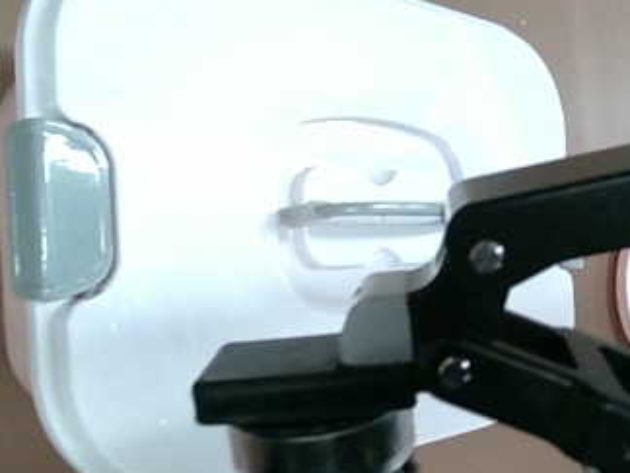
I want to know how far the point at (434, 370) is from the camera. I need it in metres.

0.112

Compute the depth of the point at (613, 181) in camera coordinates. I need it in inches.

4.1

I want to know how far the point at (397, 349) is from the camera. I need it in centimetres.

11.5

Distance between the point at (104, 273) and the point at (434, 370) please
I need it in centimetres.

20.2

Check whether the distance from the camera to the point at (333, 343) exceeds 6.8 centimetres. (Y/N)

Y

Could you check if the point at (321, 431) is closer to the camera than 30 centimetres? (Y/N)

Y

